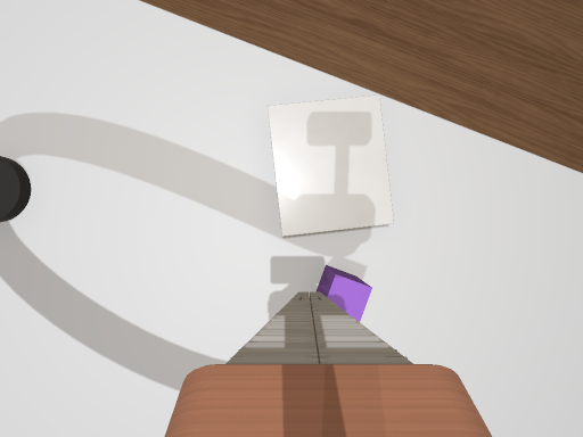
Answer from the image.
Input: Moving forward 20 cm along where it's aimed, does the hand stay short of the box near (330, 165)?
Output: Yes.
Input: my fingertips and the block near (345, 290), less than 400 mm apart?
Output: Yes.
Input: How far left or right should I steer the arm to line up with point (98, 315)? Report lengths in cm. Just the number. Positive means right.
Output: -27.1
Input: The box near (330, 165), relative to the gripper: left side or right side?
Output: right
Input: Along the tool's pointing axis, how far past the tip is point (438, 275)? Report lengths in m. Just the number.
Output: 0.229
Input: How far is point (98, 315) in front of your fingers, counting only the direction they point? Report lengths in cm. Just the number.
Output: 19.1
